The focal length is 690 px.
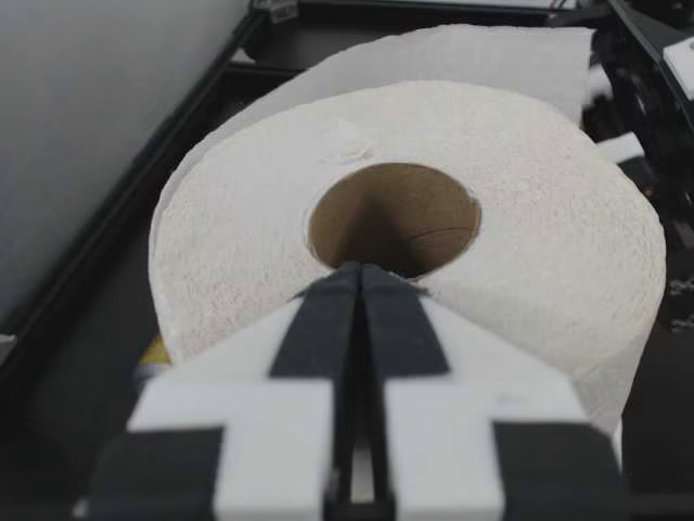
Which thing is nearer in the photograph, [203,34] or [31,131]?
[31,131]

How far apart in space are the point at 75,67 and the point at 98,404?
0.23 m

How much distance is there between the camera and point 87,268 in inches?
18.30

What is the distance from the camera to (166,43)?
56.2cm

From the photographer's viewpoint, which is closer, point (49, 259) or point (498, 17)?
point (49, 259)

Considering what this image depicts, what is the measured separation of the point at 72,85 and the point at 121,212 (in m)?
0.09

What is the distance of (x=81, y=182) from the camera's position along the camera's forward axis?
49.0 cm

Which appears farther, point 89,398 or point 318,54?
point 318,54

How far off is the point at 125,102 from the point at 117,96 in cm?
1.0

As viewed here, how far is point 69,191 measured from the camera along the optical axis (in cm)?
47.9

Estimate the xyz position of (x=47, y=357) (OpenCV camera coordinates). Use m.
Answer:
(-0.203, 0.064, 0.436)

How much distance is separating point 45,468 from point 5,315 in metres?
0.11

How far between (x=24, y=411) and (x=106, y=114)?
8.58 inches

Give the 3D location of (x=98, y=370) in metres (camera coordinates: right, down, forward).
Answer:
(-0.167, 0.070, 0.427)

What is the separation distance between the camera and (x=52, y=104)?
454mm

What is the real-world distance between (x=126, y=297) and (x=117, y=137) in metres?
0.14

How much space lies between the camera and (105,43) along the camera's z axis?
49.4 centimetres

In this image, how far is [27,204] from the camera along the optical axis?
1.461 feet

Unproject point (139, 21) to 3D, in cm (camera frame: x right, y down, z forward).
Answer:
(-17.4, -17.9, 52.5)

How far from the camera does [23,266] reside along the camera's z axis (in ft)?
1.47

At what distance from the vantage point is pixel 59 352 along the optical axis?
0.44 meters
